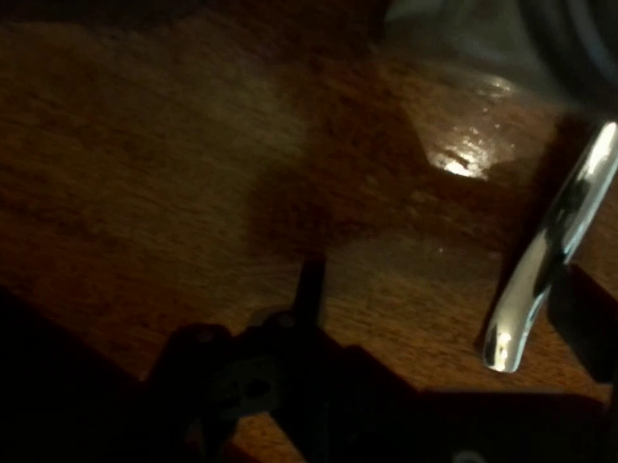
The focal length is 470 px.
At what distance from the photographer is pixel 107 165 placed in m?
0.154

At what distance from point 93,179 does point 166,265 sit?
0.036 m

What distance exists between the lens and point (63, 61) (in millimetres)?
143

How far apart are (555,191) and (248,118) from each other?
10.3cm

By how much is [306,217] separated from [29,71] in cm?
9.1

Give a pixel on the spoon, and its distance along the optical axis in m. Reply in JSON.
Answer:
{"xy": [549, 258], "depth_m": 0.155}

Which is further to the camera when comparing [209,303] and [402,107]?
[209,303]

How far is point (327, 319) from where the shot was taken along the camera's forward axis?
17.2 centimetres

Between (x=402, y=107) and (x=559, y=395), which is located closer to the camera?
(x=559, y=395)

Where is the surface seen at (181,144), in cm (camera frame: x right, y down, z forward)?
(-3.9, -2.7, 15.1)

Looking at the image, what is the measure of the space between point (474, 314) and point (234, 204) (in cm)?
9.5

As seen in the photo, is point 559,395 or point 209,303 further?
point 209,303

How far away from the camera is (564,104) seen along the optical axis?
0.139 metres

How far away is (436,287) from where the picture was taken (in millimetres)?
166

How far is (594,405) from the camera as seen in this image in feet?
0.287

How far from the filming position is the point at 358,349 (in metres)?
0.098

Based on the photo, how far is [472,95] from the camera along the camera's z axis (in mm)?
142

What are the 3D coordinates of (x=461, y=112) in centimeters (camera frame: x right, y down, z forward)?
(4.8, -3.7, 14.4)
